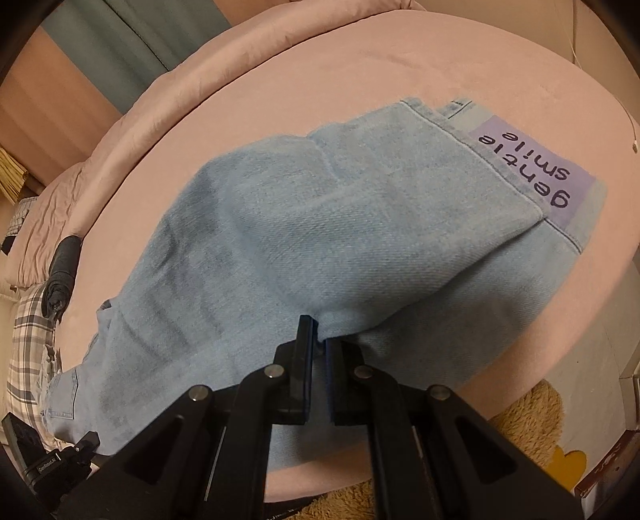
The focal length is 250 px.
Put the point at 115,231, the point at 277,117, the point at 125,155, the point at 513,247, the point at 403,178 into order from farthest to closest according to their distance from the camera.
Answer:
the point at 125,155, the point at 115,231, the point at 277,117, the point at 403,178, the point at 513,247

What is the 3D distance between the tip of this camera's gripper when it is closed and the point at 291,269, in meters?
0.036

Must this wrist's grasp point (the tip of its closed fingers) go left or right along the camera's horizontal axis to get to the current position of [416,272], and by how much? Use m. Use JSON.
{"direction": "right", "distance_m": 0.042}

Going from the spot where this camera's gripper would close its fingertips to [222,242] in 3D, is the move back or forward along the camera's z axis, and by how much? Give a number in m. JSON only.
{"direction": "forward", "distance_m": 0.031}

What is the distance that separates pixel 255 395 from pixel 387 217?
0.319 ft

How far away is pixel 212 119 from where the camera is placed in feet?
1.123

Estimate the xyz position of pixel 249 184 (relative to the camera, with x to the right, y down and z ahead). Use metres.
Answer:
(-0.045, -0.050, 0.147)

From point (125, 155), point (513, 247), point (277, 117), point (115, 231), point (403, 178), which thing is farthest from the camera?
point (125, 155)

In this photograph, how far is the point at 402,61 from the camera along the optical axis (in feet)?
0.649

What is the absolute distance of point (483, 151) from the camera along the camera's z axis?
0.123 metres

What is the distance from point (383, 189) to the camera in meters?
0.128

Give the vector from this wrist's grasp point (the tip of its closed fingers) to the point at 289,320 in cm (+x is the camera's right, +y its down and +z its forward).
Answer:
(-1.7, -0.4, 0.4)

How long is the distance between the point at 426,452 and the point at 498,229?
105 mm

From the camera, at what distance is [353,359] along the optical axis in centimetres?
9.2

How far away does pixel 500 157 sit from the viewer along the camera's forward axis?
0.117 meters

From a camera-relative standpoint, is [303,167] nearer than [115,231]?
Yes

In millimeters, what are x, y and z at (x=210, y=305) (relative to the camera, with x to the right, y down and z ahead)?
(-76, 30, 157)

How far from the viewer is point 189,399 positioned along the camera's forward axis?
62 mm

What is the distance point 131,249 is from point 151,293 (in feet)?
0.615

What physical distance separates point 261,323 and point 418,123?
17.9 cm

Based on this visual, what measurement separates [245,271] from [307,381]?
9.5cm

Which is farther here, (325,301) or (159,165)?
(159,165)

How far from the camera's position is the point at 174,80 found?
0.571m

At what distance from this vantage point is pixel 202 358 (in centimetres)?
15.4

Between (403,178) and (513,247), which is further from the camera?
(403,178)

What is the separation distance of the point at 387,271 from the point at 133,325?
0.641 feet

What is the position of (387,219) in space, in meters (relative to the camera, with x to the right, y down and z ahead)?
(0.034, -0.021, 0.116)
